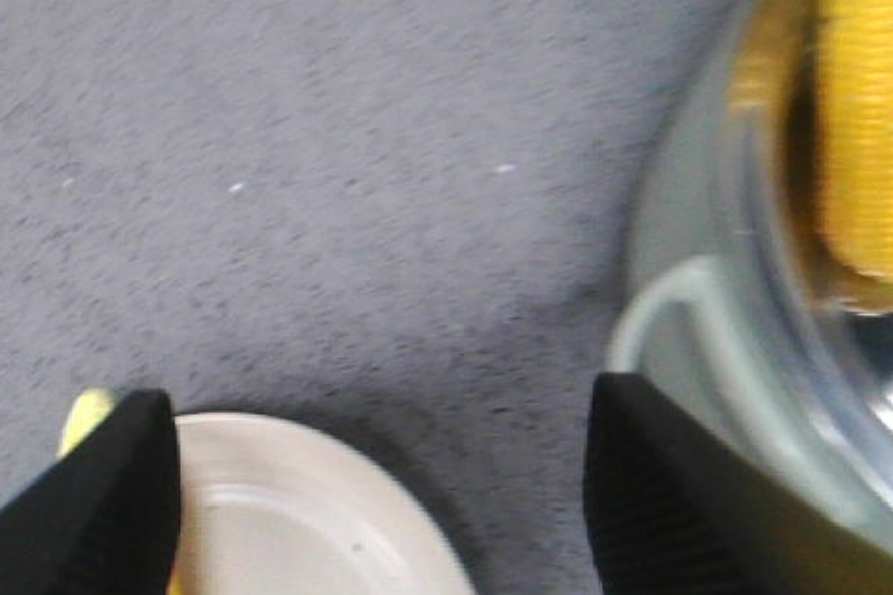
The white plate: how far in front of the fingers, along the direction the hand points, in inches?
5.9 in
Gripper vs the white plate in the camera picture: move up or move down to point straight at it?
down
If you want to line up with the white plate, is it a left or a right move?
left
